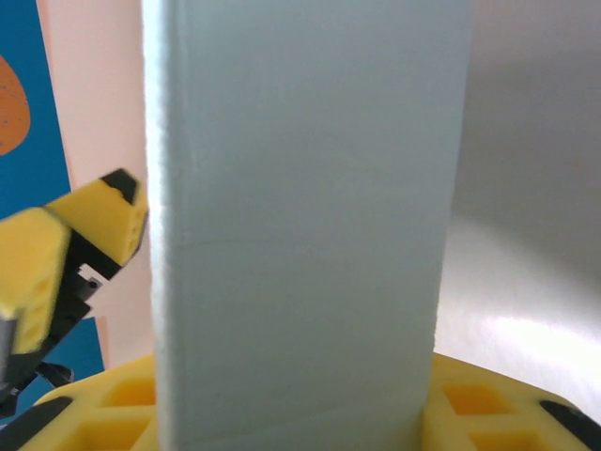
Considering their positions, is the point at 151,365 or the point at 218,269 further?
the point at 151,365

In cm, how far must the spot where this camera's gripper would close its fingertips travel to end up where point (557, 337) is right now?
7.5

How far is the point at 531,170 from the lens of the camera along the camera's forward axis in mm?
106

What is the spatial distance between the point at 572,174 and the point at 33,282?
0.184 m

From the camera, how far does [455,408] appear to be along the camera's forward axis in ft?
0.216

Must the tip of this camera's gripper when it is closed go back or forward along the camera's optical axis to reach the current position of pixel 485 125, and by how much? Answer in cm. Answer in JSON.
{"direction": "forward", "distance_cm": 2.1}

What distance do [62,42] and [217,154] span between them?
58.3 centimetres

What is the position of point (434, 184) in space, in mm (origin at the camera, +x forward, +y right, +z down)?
(57, 21, -6)

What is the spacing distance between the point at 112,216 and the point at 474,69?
0.669 feet

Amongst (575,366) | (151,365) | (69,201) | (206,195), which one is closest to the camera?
(206,195)

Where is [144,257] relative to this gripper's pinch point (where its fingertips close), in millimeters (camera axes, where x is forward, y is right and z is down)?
(537, -266, 22)

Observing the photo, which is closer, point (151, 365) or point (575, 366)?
point (151, 365)

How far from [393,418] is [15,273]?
147 mm

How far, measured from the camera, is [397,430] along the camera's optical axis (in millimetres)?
61

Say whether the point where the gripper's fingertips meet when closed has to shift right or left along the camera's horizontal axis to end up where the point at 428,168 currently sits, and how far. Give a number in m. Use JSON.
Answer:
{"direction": "right", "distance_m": 0.018}

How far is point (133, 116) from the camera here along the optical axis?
55.5 cm

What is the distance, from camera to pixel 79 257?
23.3cm

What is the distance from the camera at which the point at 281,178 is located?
0.050 m

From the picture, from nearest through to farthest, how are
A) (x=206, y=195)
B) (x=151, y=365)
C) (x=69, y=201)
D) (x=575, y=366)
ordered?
(x=206, y=195) < (x=151, y=365) < (x=575, y=366) < (x=69, y=201)

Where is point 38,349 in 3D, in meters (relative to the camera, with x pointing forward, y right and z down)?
(0.167, -0.119, 0.056)

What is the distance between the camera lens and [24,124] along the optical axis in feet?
1.608

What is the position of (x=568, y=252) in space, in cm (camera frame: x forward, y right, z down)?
(10.0, 7.4, 0.7)

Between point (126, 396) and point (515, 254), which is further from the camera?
point (515, 254)

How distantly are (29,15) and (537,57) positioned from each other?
23.13 inches

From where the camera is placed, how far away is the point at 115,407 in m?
0.060

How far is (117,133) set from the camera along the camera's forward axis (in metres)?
0.551

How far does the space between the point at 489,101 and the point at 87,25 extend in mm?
565
